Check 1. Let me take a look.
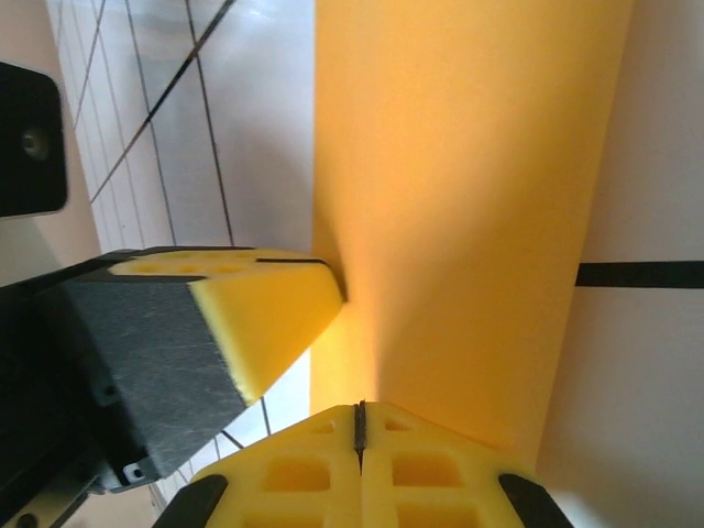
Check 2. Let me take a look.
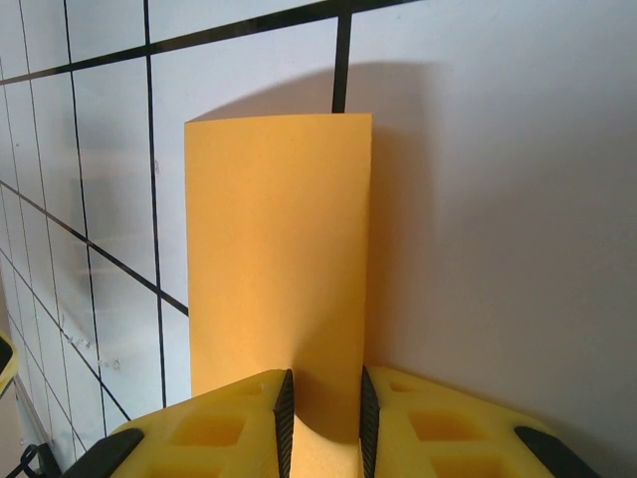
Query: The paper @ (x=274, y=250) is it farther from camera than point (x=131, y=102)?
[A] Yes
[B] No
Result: B
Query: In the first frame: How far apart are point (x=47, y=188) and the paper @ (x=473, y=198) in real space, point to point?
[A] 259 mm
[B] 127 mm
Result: B
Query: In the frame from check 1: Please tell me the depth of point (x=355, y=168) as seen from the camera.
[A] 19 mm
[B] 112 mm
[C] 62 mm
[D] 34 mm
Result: B
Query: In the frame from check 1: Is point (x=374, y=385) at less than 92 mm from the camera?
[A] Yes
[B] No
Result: B
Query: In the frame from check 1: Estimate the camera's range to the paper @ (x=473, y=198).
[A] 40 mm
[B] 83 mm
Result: B
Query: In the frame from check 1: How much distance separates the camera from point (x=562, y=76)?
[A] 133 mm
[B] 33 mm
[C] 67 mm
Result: C
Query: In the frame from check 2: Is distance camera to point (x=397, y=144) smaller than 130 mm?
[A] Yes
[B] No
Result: A
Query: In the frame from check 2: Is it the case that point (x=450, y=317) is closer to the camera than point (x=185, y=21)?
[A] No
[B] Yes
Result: B
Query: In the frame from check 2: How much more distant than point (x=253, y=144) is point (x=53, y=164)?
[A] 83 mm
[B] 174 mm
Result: B
